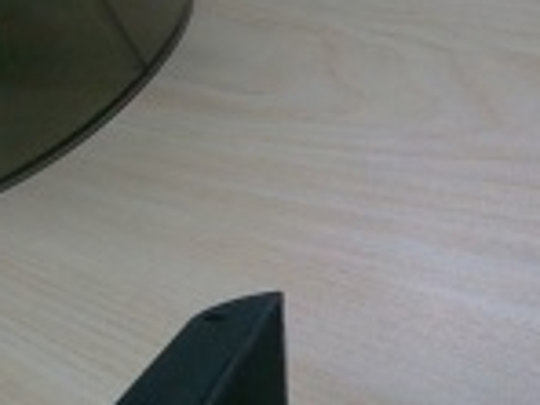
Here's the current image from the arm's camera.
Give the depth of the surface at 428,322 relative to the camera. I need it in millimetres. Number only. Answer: 145
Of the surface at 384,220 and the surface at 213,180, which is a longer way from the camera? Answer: surface at 213,180
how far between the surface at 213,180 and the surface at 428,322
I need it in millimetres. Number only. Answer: 78
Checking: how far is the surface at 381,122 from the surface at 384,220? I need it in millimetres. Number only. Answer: 33
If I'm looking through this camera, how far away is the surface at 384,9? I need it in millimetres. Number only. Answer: 229
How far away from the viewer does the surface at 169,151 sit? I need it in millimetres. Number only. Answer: 223
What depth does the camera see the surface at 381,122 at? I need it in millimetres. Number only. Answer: 193
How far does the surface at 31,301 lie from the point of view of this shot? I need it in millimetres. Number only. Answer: 202
